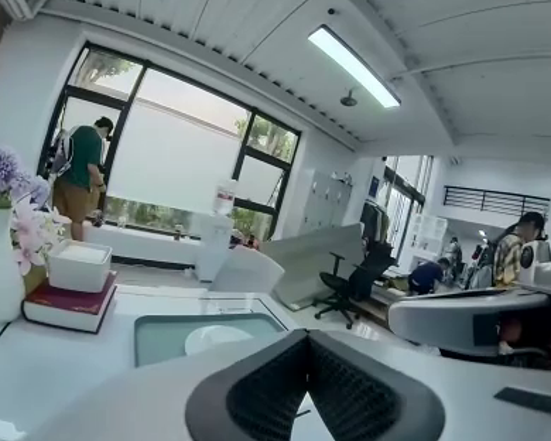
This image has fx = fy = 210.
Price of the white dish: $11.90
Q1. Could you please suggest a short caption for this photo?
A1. Robot gripper in a busy workspace

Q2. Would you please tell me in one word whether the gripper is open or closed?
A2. Closed

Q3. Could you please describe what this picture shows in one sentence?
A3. A gripper with black textured fingers faces a white table holding a green tray with a white dish, a red book with a white container on it and some flowers, while several people are in the bright room beyond.

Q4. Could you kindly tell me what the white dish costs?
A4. $11.90

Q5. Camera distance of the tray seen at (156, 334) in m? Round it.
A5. About 0.4 meters.

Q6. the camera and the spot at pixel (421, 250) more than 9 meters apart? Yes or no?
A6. No.

